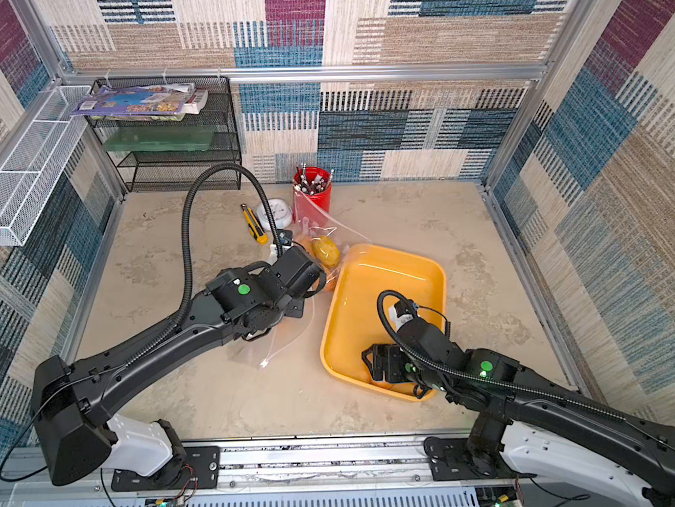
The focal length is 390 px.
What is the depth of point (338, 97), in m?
1.04
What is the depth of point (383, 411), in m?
0.81
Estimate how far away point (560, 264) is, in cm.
96.5
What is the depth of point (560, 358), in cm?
90.6
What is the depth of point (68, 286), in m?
0.99
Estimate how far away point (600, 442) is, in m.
0.47
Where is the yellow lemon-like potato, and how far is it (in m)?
(326, 251), 0.956 m
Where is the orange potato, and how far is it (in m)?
(304, 239), 0.984 m
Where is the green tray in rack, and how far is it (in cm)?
(163, 138), 99.9 cm
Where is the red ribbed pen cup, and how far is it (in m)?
(312, 185), 1.015 m
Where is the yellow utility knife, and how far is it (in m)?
(255, 227), 1.102 m
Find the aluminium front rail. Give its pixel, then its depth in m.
(273, 477), 0.744 m
